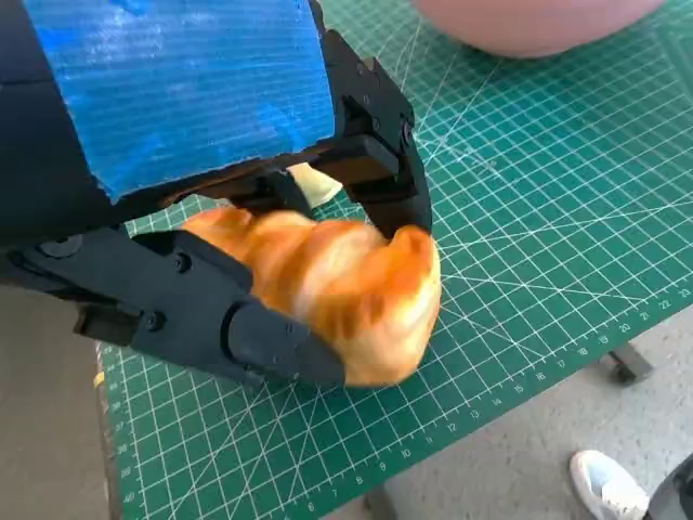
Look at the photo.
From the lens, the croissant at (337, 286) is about 13.2 centimetres away.
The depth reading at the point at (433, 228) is 20.7 centimetres.
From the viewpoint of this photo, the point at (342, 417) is 16.7 centimetres away.
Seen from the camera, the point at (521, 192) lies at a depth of 20.9 centimetres.
